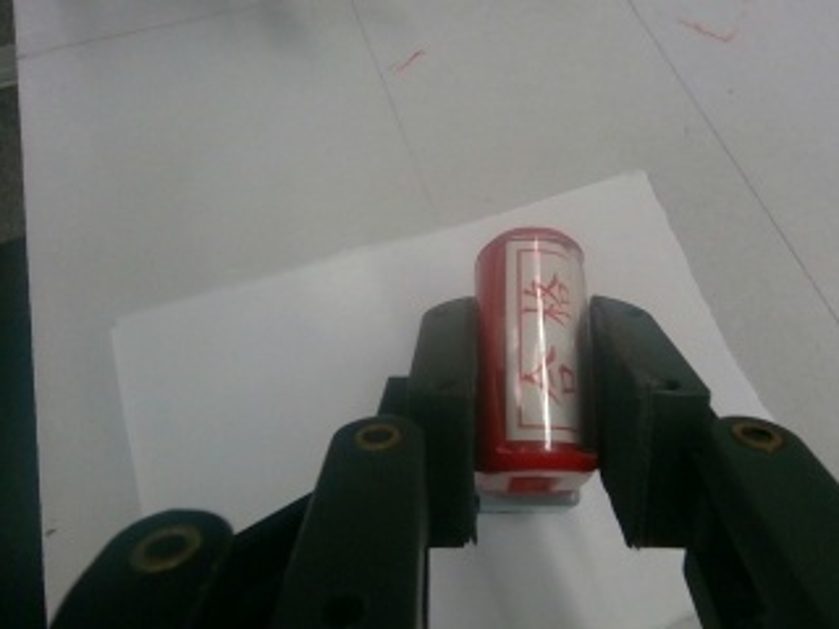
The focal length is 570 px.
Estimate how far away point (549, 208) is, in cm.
16.2
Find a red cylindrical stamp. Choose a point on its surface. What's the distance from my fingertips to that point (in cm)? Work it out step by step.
Where the fingertips would meet: pixel (526, 347), depth ≈ 11.2 cm
Red cylindrical stamp: pixel (533, 454), depth ≈ 8.5 cm
Forward = object depth - fingertip depth = 8.5 - 11.2 = -2.7 cm
Right of the fingertips ≈ -0.1 cm
Down from the fingertips ≈ 1.4 cm
Straight-line distance = √(forward² + right² + down²) = √((-2.7)² + (-0.1)² + 1.4²) = 3.0 cm
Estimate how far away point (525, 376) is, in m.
0.090
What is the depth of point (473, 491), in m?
0.078
